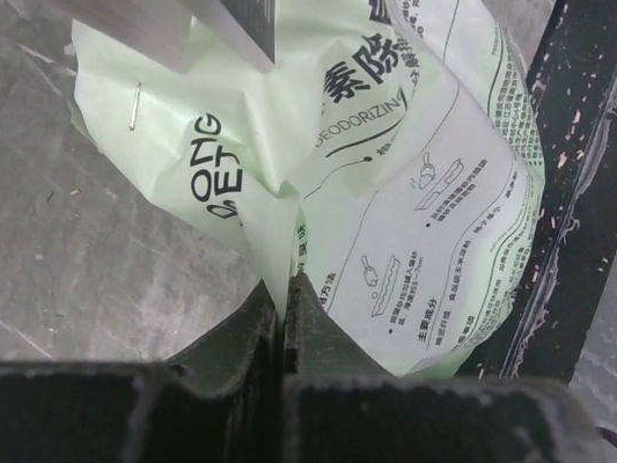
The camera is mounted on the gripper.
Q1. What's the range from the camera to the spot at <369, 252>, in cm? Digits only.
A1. 18.5

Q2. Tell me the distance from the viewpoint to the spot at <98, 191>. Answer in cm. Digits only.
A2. 26.0

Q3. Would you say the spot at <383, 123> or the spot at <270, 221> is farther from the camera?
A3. spot at <383, 123>

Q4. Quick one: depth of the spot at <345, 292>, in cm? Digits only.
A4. 18.3

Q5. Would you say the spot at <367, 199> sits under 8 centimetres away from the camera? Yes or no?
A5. No.

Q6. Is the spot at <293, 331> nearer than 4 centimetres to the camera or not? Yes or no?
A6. No.

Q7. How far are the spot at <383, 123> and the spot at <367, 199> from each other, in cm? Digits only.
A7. 3.3

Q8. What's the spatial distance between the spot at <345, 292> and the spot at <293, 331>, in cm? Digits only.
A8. 8.8

